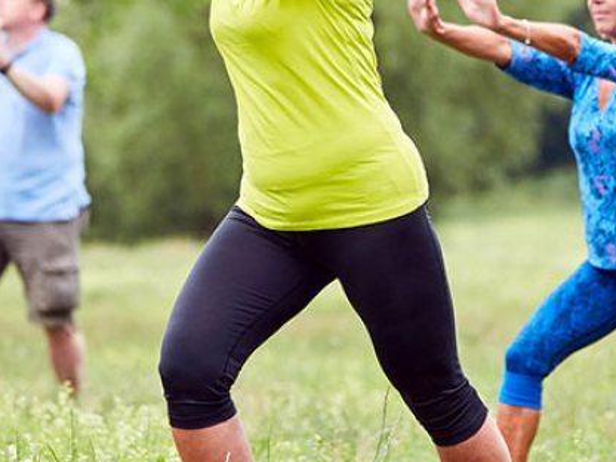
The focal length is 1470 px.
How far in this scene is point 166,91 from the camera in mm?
30700

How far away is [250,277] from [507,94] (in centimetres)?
2982

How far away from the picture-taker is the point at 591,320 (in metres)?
4.97

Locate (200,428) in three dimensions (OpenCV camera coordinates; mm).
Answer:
(-285, 527, 3979)

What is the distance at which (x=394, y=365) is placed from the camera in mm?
3981

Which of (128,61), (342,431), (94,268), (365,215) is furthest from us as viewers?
(128,61)

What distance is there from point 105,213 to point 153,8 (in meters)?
5.64

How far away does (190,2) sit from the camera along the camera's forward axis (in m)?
16.3

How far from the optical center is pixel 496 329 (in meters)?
12.5

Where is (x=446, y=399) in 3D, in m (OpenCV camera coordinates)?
(0.38, 0.46, 4.04)

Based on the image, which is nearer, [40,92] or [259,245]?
[259,245]

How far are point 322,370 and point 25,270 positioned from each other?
263cm

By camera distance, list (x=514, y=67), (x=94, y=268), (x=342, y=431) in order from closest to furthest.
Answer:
(x=514, y=67) → (x=342, y=431) → (x=94, y=268)

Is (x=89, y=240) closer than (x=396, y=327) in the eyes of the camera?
No

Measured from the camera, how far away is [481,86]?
3245cm

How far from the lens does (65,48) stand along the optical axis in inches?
280

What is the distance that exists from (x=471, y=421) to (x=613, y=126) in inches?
50.1

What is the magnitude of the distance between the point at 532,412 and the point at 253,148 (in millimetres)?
1628

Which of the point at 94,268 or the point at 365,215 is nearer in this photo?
the point at 365,215

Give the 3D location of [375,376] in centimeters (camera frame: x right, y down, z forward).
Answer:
(41, 88, 888)

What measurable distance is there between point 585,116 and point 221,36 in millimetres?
1599

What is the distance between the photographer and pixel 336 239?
3887 mm

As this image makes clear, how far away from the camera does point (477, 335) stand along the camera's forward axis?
12.0m
